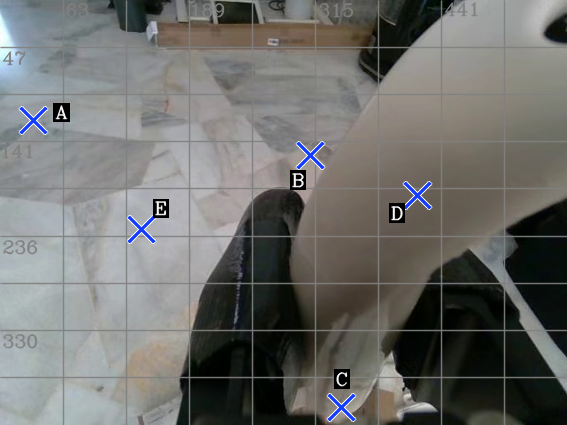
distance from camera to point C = 87 mm.
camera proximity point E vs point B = Point E.
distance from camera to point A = 1171 mm.
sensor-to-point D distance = 65 mm.
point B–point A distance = 923 mm.
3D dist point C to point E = 941 mm.
